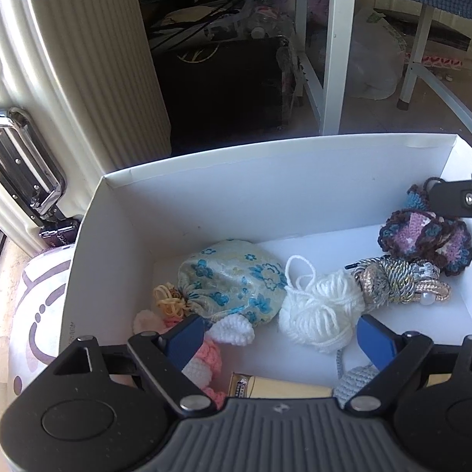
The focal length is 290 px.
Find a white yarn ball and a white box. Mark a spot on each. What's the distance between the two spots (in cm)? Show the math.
White yarn ball: at (320, 316), depth: about 20.1 cm
White box: at (318, 199), depth: about 24.6 cm
Offset across the image: about 9.1 cm
Depth offset = 24.6 - 20.1 = 4.5 cm
Total distance = sqrt(offset across the image^2 + depth offset^2) = sqrt(9.1^2 + 4.5^2) = 10.2 cm
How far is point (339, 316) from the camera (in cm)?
20.3
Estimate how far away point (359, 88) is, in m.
0.692
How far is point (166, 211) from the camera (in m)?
0.224
